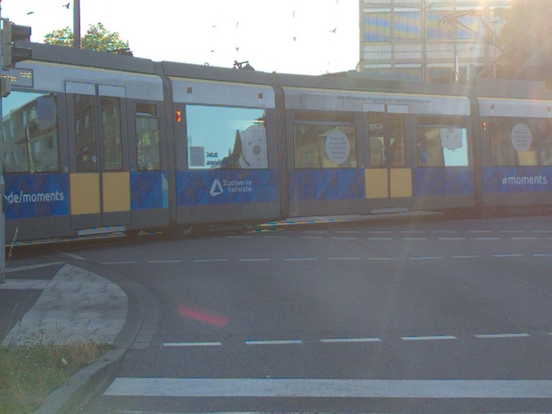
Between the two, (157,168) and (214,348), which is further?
(157,168)

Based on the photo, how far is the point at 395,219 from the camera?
24.4 m

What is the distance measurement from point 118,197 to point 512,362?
34.9 ft

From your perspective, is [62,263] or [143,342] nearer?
[143,342]

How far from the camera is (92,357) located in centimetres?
725

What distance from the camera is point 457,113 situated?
23.9m

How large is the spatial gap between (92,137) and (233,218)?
4088 mm

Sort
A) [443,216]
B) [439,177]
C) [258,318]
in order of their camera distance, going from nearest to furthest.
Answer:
[258,318]
[439,177]
[443,216]

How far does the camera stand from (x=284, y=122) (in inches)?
807

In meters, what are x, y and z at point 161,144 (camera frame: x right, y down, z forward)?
(-2.14, -1.11, 17.96)

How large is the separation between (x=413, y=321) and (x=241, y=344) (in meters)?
2.05

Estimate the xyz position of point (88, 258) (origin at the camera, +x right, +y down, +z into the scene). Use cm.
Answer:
(-292, 77, 1500)

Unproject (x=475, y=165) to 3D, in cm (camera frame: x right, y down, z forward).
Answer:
(510, -101, 2423)

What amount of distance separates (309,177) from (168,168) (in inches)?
157

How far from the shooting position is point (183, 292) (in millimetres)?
11113

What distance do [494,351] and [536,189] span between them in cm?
1841

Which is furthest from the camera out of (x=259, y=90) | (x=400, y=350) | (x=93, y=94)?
(x=259, y=90)

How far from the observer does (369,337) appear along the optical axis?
27.7 ft

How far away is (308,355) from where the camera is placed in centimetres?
761

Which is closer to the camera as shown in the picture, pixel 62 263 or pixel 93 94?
pixel 62 263

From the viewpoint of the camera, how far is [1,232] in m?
14.5

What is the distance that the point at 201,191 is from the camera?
18.7 meters

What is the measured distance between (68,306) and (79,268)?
3.77m
